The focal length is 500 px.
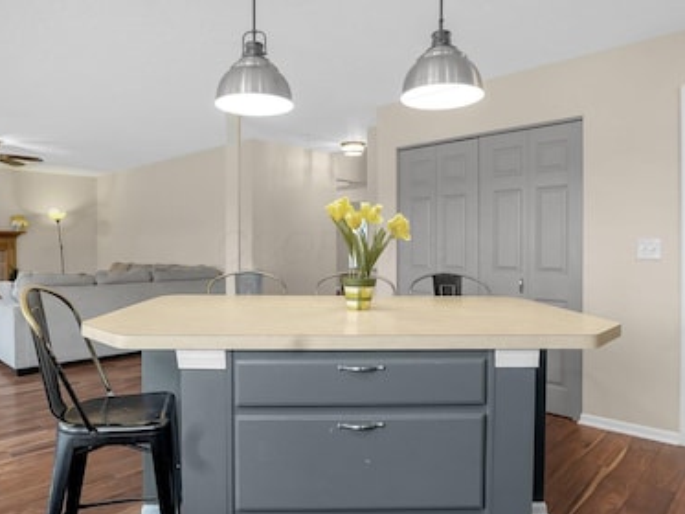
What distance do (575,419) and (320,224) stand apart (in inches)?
165

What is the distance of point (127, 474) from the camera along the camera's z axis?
250cm

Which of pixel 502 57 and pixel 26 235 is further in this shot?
pixel 26 235

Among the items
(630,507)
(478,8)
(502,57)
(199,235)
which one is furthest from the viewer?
(199,235)

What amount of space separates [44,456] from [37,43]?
2486 mm

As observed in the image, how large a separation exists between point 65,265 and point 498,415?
8.58 meters

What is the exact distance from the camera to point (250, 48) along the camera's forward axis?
6.71 feet

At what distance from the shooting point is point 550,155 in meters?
3.43

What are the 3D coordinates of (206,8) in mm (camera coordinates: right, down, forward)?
(-744, -1359, 2666)

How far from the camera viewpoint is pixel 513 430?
55.9 inches

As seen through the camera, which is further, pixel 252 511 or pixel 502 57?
pixel 502 57

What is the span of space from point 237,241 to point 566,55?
3.19 meters

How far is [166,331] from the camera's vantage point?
4.49ft

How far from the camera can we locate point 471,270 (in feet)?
12.7

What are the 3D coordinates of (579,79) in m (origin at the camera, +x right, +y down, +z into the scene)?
(1.55, -1.17, 3.28)

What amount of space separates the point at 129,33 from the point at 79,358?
3.21m

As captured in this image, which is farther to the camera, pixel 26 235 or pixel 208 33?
pixel 26 235

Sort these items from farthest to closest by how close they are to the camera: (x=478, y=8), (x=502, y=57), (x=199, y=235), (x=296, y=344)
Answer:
(x=199, y=235), (x=502, y=57), (x=478, y=8), (x=296, y=344)

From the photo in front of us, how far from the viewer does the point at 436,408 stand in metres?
1.41

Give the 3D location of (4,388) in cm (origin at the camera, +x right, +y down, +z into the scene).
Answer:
(-271, 105, 395)

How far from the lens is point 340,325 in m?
1.49

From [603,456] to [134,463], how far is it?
2.53 metres

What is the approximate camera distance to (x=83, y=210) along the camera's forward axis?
8.53 m
